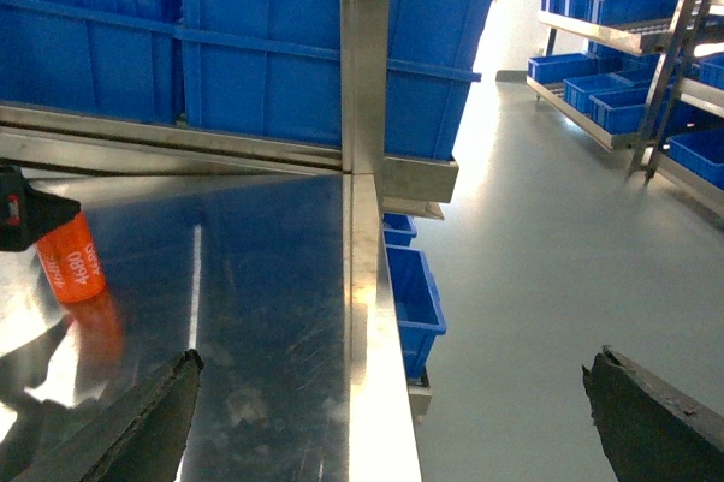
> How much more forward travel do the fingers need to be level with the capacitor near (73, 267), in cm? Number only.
30.2
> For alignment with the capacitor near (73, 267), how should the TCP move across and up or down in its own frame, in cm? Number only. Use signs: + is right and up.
(-26.9, -16.3)
